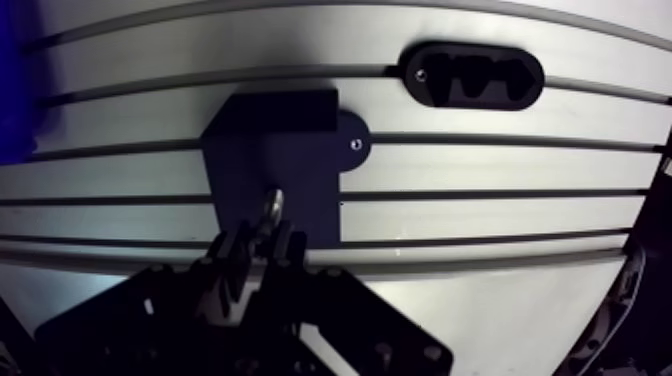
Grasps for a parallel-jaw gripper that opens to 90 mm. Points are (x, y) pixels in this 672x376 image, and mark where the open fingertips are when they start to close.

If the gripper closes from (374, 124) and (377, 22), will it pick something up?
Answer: No

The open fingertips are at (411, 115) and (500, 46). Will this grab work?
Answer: No

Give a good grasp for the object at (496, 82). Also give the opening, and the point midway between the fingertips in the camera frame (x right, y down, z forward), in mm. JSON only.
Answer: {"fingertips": [[472, 128], [485, 32]], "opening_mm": 70, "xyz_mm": [99, -78, 236]}

